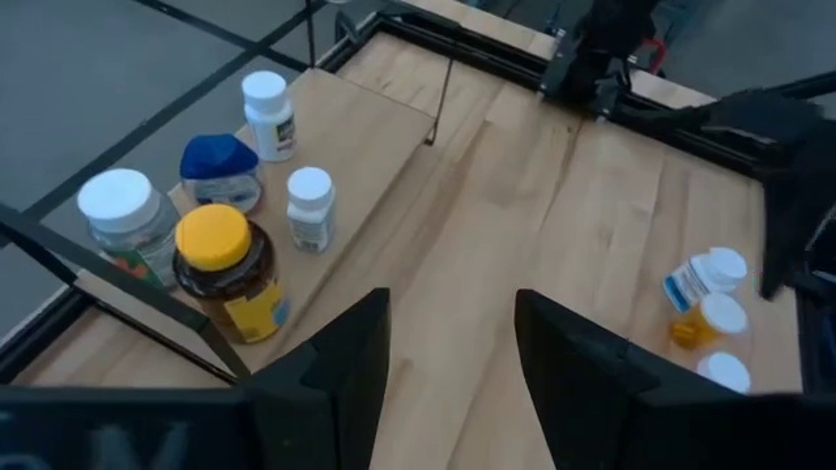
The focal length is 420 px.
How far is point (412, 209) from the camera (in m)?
0.548
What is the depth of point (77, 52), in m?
1.897
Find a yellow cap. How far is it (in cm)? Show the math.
Position in the image: (213, 236)
Edge pixels: (180, 254), (245, 221)
Span in the image = √((245 − 180)² + (254 − 221)²) = 73 px
Physical span ≈ 4.6 cm
Depth = focal length × physical span ÷ span in the image = 420 × 4.6 ÷ 73 = 26.5 cm
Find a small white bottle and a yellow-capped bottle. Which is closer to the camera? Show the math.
Small white bottle: at (268, 109), depth ≈ 44.2 cm
Yellow-capped bottle: at (225, 259), depth ≈ 28.4 cm
Depths: 28.4 < 44.2
Closer: yellow-capped bottle
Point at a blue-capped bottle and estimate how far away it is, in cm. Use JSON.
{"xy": [218, 163], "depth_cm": 38.3}
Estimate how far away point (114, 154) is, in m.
1.613
